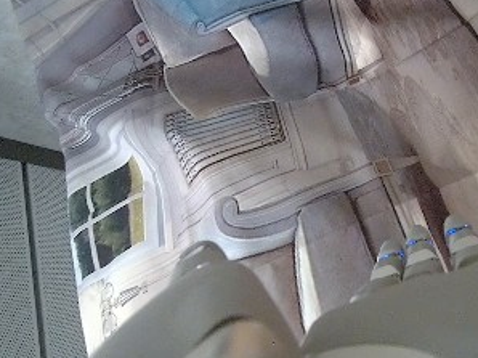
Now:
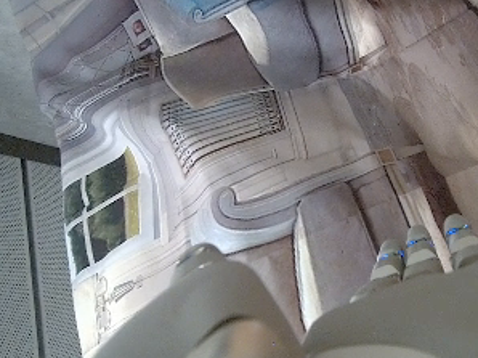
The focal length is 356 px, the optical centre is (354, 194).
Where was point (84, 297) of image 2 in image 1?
[90, 302]
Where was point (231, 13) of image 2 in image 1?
[233, 26]
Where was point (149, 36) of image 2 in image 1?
[152, 47]
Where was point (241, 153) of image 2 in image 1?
[243, 164]
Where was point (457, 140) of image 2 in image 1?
[451, 151]
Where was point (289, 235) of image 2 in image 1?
[290, 243]
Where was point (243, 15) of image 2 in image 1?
[244, 28]
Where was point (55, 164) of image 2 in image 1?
[56, 168]
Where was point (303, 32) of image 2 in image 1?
[303, 45]
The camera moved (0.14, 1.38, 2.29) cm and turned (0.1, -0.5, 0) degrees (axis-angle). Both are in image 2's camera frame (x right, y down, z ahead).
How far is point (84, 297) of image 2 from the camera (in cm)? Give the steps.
Match in image 1: (90, 302)
Lens distortion: small, but non-square pixels can throw off triangulation
Depth by eye ≈ 62.3 cm
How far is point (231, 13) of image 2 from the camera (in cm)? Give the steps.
Match in image 1: (233, 26)
Lens distortion: small, but non-square pixels can throw off triangulation
Depth by eye ≈ 64.3 cm
